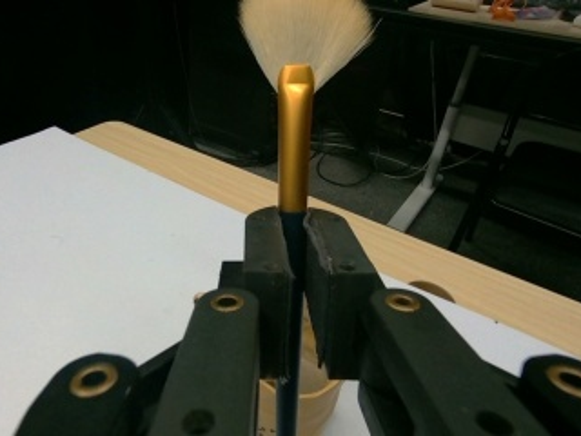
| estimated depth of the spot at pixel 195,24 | 150 cm |
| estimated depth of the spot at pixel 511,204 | 95 cm |
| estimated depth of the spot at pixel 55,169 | 46 cm |
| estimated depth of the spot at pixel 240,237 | 39 cm |
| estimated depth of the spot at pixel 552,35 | 85 cm |
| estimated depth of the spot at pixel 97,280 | 33 cm |
